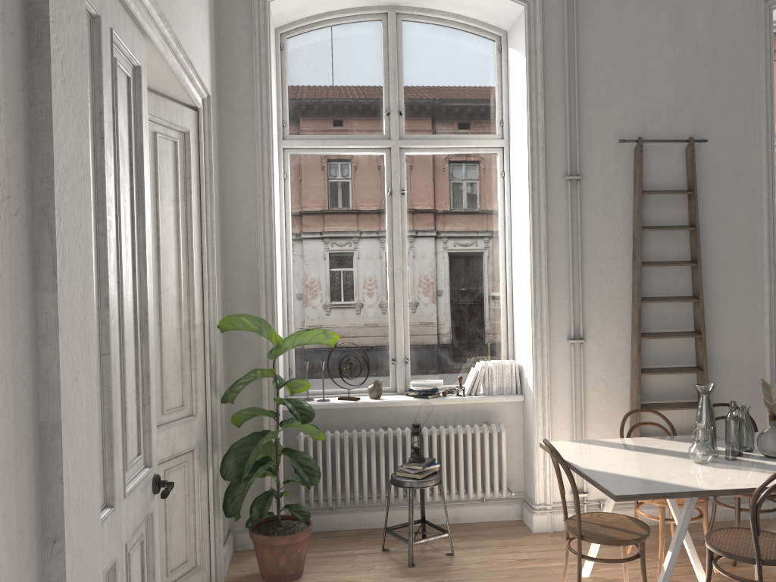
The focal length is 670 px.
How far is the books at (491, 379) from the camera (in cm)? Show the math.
Edges: (491, 360), (489, 395)
Actual size ≈ 26.7 cm
Size in pixels = sqrt((491 - 489)^2 + (395 - 360)^2) = 35 px
Depth = focal length * actual size / size in pixels = 670 * 26.7 / 35 = 511.1 cm
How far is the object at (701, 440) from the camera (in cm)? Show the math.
Edges: (696, 422), (711, 460)
Actual size ≈ 21.8 cm
Size in pixels = sqrt((711 - 696)^2 + (460 - 422)^2) = 41 px
Depth = focal length * actual size / size in pixels = 670 * 21.8 / 41 = 356.2 cm
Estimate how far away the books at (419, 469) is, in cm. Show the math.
Edges: (398, 470), (439, 467)
Actual size ≈ 28.0 cm
Size in pixels = sqrt((439 - 398)^2 + (470 - 467)^2) = 41 px
Depth = focal length * actual size / size in pixels = 670 * 28.0 / 41 = 457.6 cm
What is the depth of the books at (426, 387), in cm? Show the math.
Edges: (409, 386), (439, 387)
Actual size ≈ 22.4 cm
Size in pixels = sqrt((439 - 409)^2 + (387 - 386)^2) = 30 px
Depth = focal length * actual size / size in pixels = 670 * 22.4 / 30 = 500.3 cm
